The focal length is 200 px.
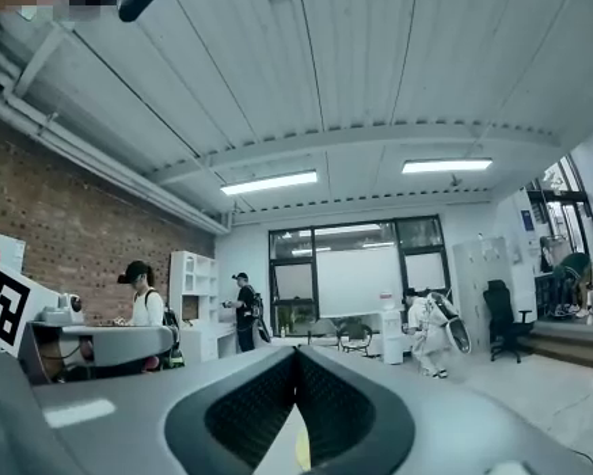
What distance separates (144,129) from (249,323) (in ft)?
10.213

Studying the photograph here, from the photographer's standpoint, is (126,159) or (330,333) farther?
(330,333)

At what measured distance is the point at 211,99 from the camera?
60.25 inches

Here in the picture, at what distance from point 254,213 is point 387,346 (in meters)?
3.367

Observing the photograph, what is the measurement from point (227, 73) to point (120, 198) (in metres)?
1.972

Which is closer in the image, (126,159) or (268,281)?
(126,159)

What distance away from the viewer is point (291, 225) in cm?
413.3

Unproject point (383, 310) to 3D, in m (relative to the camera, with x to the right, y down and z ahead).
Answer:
(1.406, 1.169, 3.040)

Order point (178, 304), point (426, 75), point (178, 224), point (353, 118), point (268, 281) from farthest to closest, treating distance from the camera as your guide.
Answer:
point (268, 281) > point (178, 224) > point (178, 304) > point (353, 118) > point (426, 75)

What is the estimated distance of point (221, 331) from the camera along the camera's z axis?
2.888 m

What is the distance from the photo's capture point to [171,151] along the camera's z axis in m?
2.099

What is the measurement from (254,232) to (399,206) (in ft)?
9.461

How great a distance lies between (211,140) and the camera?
2038 mm

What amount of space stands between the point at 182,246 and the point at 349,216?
10.264 ft

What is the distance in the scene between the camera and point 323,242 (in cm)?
405.8

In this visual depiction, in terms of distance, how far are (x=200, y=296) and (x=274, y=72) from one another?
339.8cm

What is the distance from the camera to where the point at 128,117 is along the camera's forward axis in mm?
1483

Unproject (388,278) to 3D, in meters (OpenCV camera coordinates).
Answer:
(1.747, 0.778, 3.621)

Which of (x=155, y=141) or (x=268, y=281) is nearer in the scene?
(x=155, y=141)

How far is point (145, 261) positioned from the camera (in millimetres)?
2371

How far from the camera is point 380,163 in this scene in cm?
261.9

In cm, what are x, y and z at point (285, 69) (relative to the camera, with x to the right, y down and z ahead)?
(-8.1, -130.7, 133.2)

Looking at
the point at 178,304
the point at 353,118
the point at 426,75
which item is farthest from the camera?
the point at 178,304
